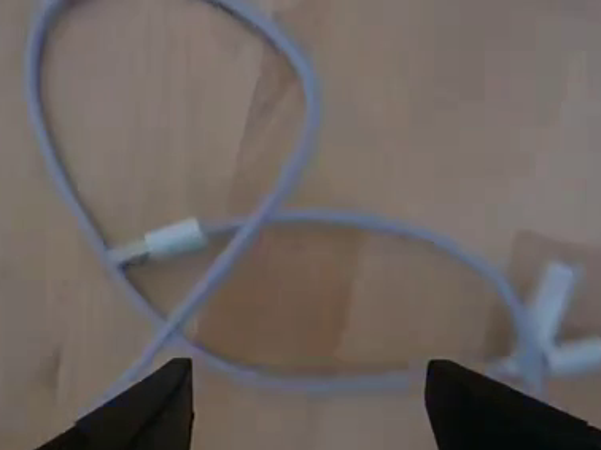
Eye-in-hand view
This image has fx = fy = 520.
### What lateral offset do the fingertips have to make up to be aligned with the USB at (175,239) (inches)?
1.4 to the left

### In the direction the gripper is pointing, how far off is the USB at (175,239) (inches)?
2.3

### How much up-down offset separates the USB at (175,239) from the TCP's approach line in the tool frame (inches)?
0.6 up

